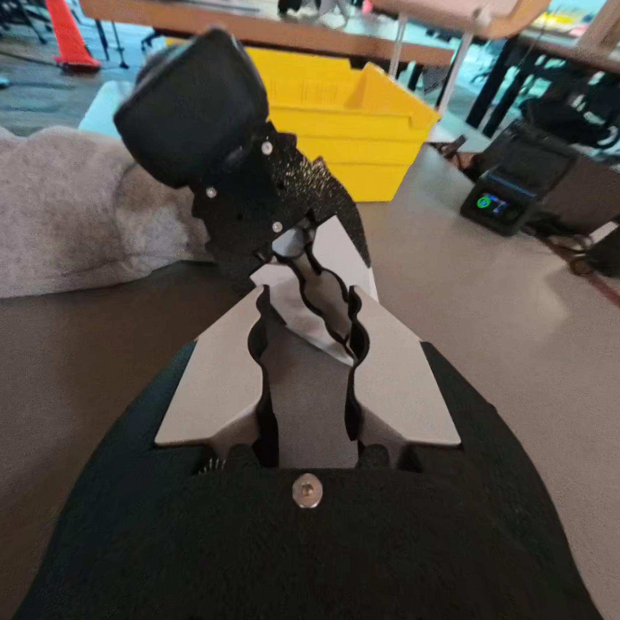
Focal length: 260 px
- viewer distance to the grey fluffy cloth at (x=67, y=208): 178 mm.
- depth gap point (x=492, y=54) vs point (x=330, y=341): 2860 mm.
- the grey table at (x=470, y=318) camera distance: 247 mm.
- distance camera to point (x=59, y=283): 194 mm.
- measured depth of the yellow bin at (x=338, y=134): 262 mm.
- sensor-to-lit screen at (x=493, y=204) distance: 328 mm.
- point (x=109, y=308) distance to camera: 206 mm.
